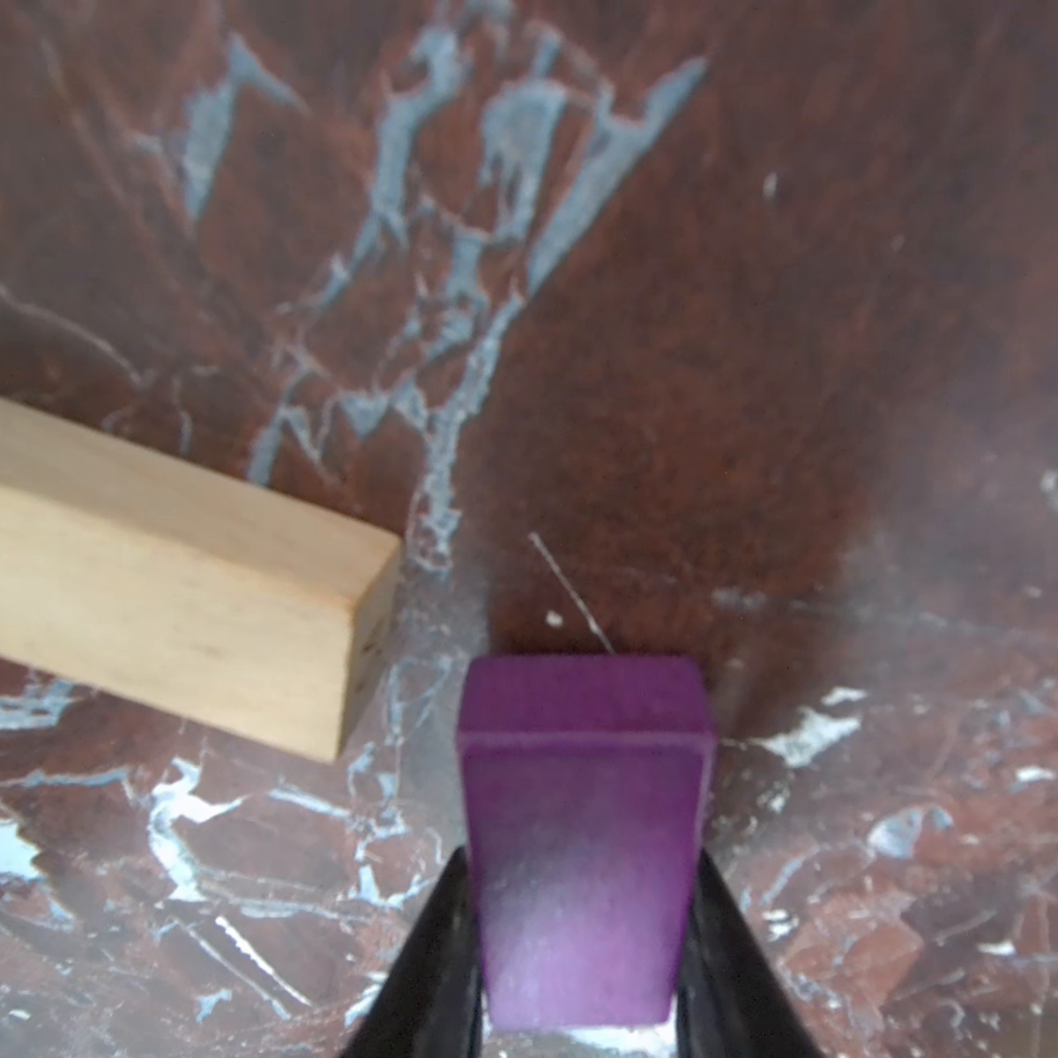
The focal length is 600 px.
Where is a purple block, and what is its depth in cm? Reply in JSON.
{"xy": [586, 736], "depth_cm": 6.6}
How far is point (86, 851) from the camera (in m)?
0.118
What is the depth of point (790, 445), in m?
0.063
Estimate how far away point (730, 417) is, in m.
0.062
